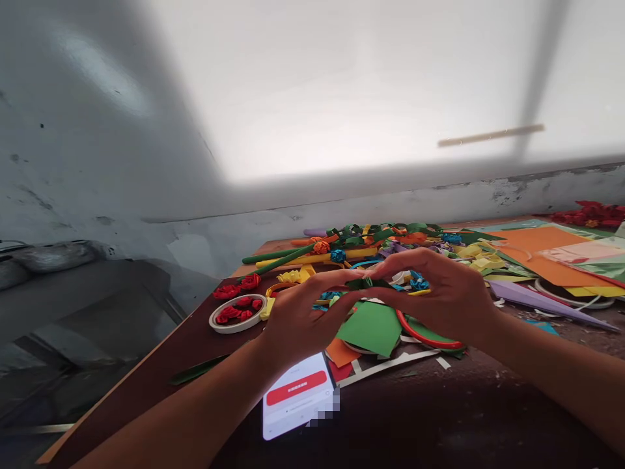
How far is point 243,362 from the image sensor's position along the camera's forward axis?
0.661 ft

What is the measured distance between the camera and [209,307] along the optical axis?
45.0 cm

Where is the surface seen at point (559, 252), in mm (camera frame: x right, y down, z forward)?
(495, 49, 324)

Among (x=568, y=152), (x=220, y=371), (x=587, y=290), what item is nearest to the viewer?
(x=220, y=371)

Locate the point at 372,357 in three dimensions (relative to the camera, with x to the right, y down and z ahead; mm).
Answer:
(73, 198, 240)

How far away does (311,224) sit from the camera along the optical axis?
753 millimetres

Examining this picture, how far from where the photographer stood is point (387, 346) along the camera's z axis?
23.6 cm

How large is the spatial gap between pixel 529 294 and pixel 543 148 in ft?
2.091

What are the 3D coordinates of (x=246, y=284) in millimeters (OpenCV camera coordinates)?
(-130, 136, 459)

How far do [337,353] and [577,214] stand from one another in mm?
813

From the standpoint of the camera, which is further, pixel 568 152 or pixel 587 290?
pixel 568 152

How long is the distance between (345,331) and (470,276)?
0.206 m

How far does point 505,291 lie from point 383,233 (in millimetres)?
249

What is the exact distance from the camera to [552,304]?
232 millimetres

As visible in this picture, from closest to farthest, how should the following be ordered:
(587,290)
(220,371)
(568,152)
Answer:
(220,371)
(587,290)
(568,152)

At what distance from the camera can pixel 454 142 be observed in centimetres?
53.6

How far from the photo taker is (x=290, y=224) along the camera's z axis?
766 millimetres

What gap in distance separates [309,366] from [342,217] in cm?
57.3

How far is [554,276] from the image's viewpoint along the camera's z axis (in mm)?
271

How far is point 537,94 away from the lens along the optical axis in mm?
421

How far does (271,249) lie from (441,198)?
2.056 feet

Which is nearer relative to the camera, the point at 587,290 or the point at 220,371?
the point at 220,371

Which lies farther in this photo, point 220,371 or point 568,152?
point 568,152
